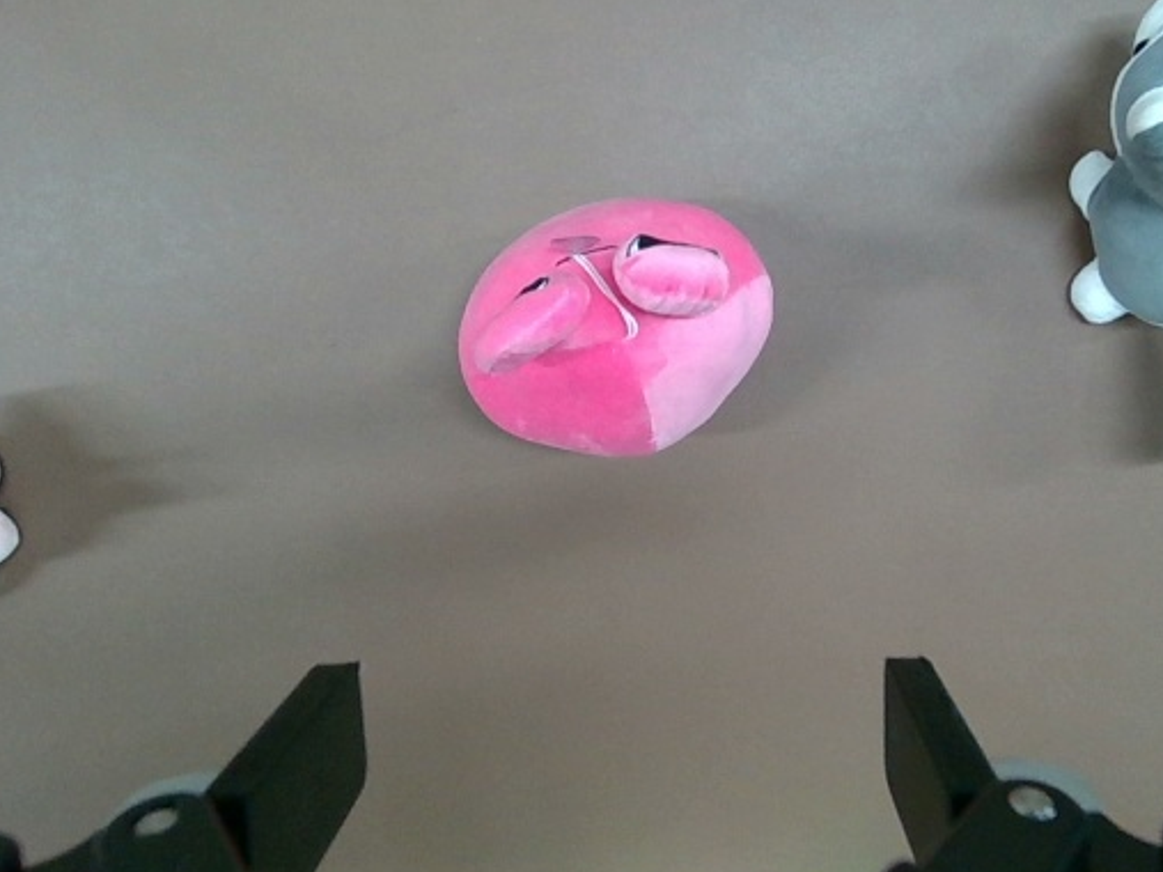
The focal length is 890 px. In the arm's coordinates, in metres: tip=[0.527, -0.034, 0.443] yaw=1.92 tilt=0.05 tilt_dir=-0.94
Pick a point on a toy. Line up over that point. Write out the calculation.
Toy: at (613, 333)
Going straight down, the gripper lands at: (683, 385)
Error right in the image ≈ -0.034 m
Error up in the image ≈ 0.032 m
Image right, in the arm's axes = (cos(yaw), sin(yaw)) = (cos(1.92), sin(1.92)) = (-0.342, 0.940)
Image up, in the arm's axes = (-sin(yaw), cos(yaw)) = (-0.940, -0.342)
Move = error right · image right + error up · image up = -0.034 · (-0.342, 0.940) + 0.032 · (-0.940, -0.342) = (-0.018, -0.043) m
Target = tip + move = (0.527, -0.034) + (-0.018, -0.043) = (0.509, -0.077) m
Distance to move = √((-0.018)² + (-0.043)²) = 0.047 m
Lined up before the move (within 0.02 m)? 0.047 ≥ 0.02, so no
